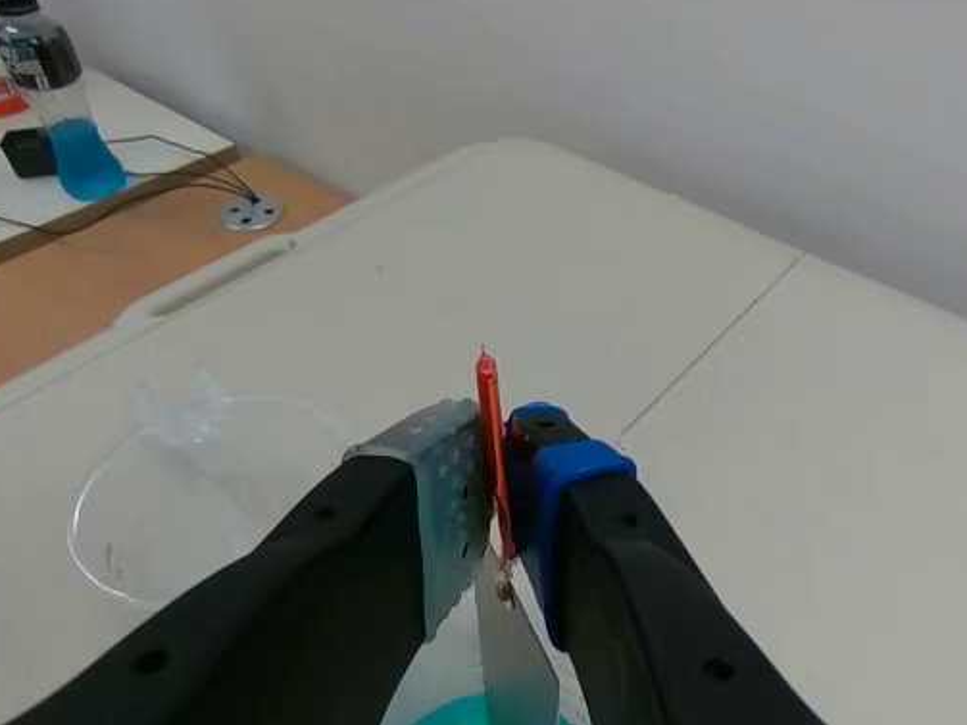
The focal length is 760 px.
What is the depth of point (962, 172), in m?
0.502
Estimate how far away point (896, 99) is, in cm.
50.0
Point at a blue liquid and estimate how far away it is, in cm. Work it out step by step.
Position in the image: (91, 174)
Opposite edges: (58, 168), (109, 151)
Span in the image = sqrt((109 - 58)**2 + (168 - 151)**2) = 54 px
True span ~ 5.9 cm
Distance from the camera = focal length * true span / span in the image = 760 * 5.9 / 54 = 83.0 cm
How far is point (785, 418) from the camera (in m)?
0.422
